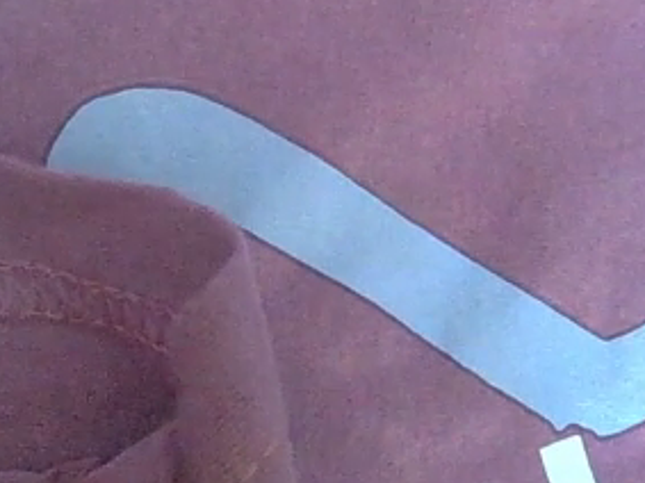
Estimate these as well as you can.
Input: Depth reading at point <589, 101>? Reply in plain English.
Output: From the lens, point <589, 101> is about 12.3 centimetres away.
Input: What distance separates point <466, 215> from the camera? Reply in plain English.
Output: The camera is separated from point <466, 215> by 11.8 centimetres.
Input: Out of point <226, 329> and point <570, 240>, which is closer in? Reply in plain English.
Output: Measured from the camera, the closer of point <226, 329> and point <570, 240> is point <226, 329>.
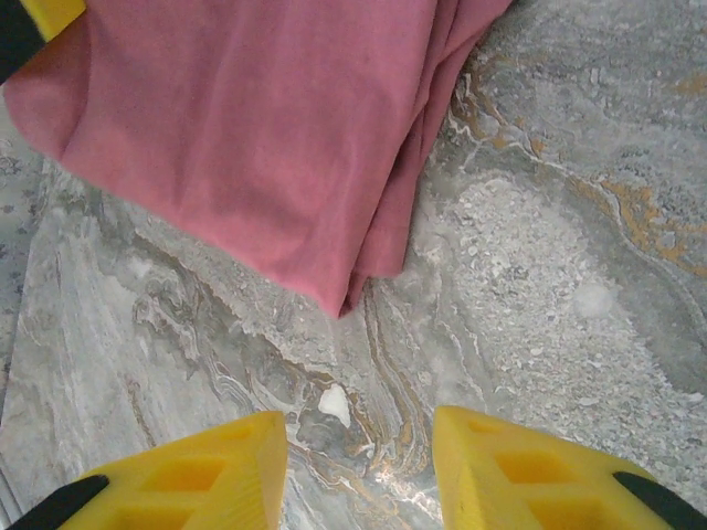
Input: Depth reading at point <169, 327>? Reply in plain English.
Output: From the lens, point <169, 327> is about 31.6 centimetres away.
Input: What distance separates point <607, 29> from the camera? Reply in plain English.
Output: The camera is separated from point <607, 29> by 15.0 centimetres.
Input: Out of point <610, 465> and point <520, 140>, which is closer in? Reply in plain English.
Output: Measured from the camera, the closer of point <610, 465> and point <520, 140> is point <610, 465>.
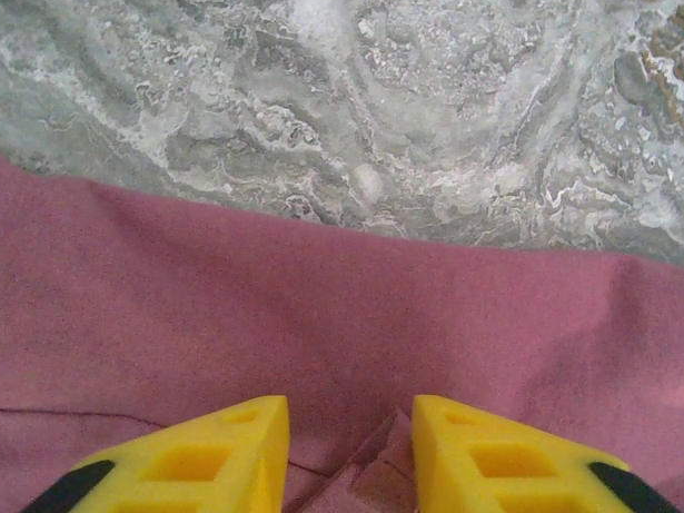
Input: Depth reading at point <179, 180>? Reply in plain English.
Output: From the lens, point <179, 180> is about 11.4 centimetres away.
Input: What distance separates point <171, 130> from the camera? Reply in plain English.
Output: The camera is separated from point <171, 130> by 11.3 centimetres.
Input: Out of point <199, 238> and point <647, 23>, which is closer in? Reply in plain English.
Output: Measured from the camera, the closer of point <199, 238> and point <647, 23> is point <199, 238>.
